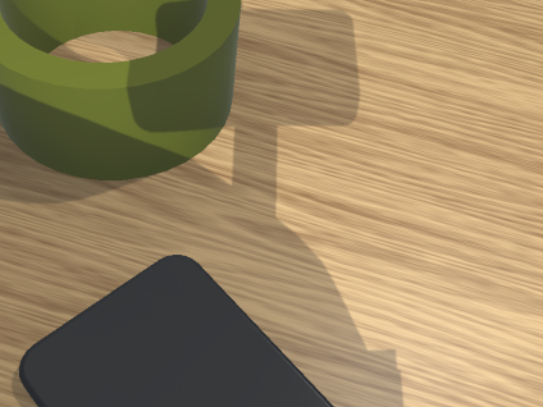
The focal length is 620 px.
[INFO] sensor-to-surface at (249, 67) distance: 28.5 cm
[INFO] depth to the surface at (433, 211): 24.8 cm
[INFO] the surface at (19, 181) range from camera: 23.4 cm
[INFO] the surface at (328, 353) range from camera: 20.7 cm
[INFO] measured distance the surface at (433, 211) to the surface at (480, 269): 2.9 cm
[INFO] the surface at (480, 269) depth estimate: 23.5 cm
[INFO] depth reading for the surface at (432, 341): 21.5 cm
